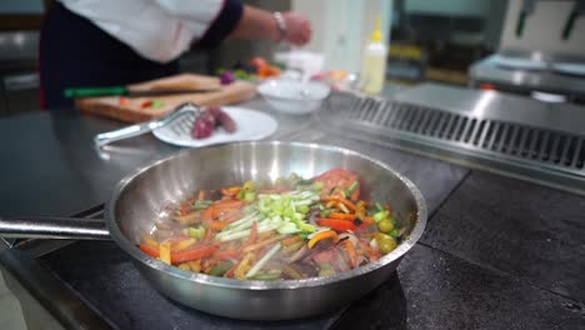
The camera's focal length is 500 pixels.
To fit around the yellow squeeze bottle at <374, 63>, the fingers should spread 6 cm.
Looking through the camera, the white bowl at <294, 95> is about 119 cm away.
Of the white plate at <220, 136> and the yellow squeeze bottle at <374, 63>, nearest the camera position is the white plate.
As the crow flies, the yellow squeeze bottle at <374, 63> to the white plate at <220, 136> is 54 cm.
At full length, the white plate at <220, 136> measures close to 25 cm.
